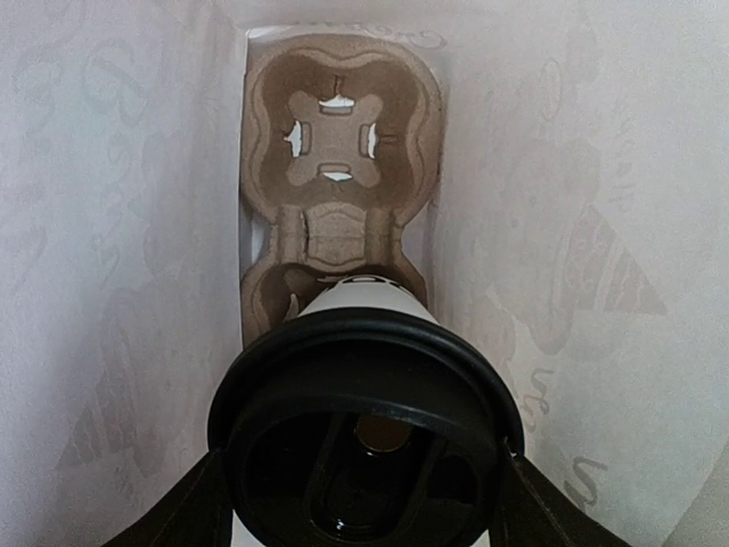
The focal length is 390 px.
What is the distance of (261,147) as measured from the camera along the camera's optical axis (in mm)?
227

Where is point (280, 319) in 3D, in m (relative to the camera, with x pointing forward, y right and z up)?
(0.255, -0.049, -0.032)

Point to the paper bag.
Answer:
(114, 228)

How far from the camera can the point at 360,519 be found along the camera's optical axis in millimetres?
88

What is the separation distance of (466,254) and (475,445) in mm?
133

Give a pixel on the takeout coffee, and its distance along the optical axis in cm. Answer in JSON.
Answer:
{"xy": [365, 443], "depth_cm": 8.9}

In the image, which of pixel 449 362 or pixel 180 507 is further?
pixel 449 362

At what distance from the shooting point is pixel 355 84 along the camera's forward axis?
0.222m

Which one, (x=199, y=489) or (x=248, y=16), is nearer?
(x=199, y=489)

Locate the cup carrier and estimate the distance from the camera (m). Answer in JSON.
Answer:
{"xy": [337, 137], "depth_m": 0.234}

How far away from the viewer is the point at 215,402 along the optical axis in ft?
0.301

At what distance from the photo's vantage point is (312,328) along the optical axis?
0.089m

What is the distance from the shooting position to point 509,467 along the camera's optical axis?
7.8cm

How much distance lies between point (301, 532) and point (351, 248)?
17.3 centimetres

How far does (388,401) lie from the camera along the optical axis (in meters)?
0.074

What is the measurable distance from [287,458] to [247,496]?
1.6 centimetres

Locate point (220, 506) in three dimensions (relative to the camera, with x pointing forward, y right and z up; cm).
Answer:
(8.1, -3.3, -5.8)

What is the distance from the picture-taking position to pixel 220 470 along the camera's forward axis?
0.083 metres

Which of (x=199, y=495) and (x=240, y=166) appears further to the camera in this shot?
(x=240, y=166)

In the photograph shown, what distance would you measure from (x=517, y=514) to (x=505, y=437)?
0.022 m
